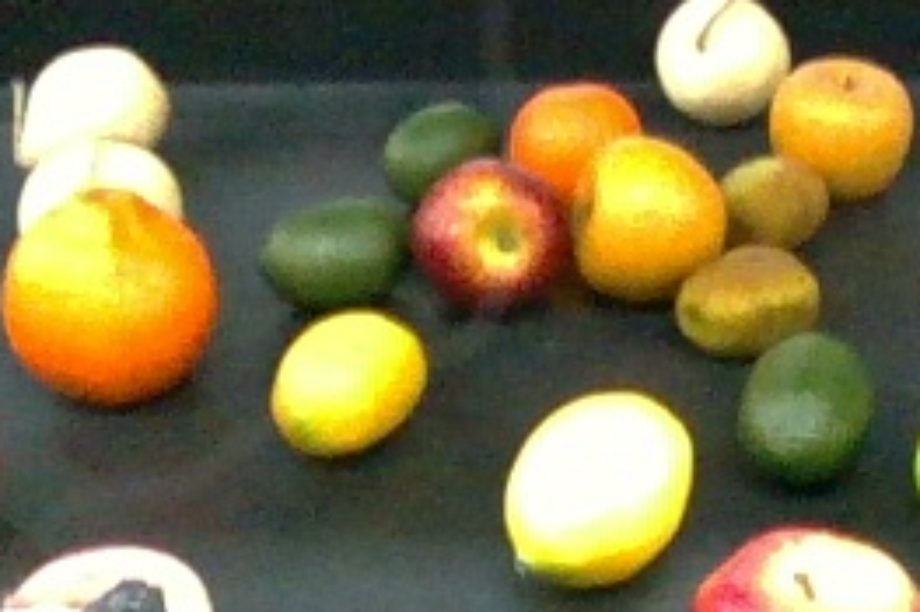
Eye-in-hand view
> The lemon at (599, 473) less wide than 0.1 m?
Yes
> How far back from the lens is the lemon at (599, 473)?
556 mm
